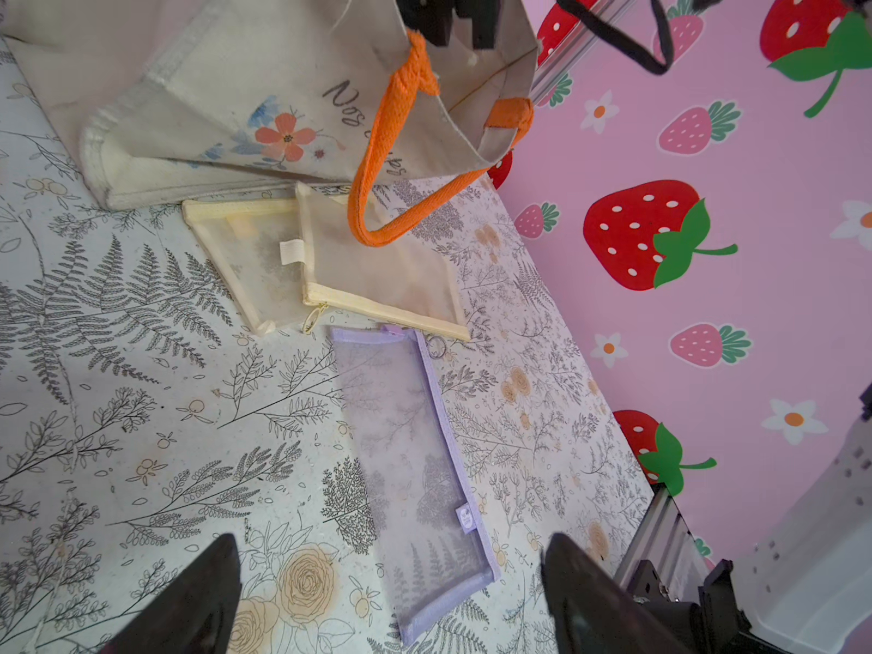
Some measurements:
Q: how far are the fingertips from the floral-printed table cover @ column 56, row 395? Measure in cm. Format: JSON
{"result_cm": 21.2}
